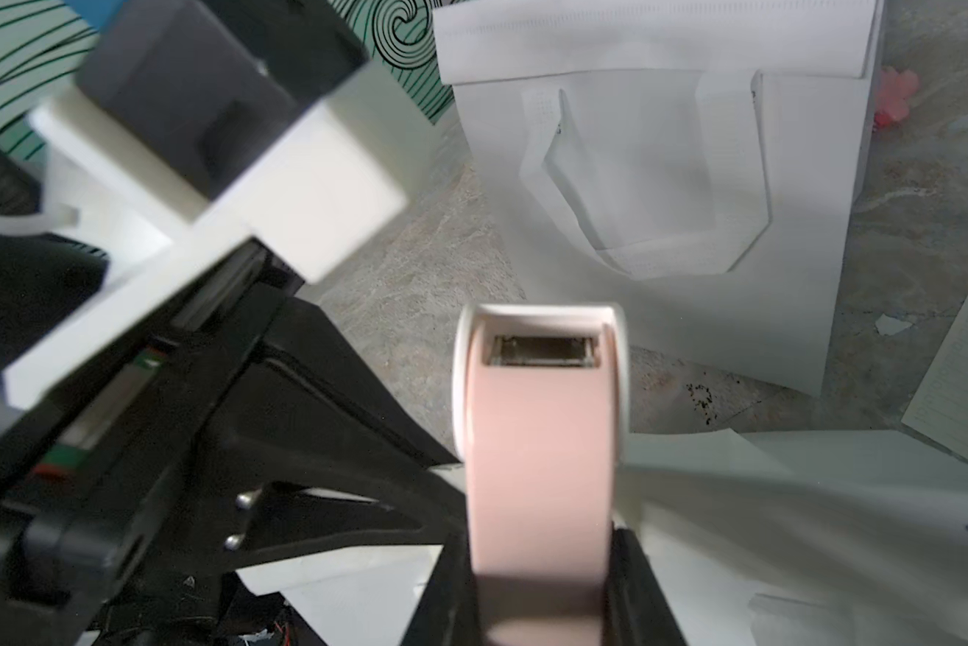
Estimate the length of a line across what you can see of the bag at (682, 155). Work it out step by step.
Actual size ≈ 22.9 cm
Edge pixels: (465, 132), (861, 175)
Size in pixels = √((861 − 465)² + (175 − 132)²) = 398 px
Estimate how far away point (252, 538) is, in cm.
14.0
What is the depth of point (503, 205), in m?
0.36
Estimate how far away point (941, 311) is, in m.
0.34
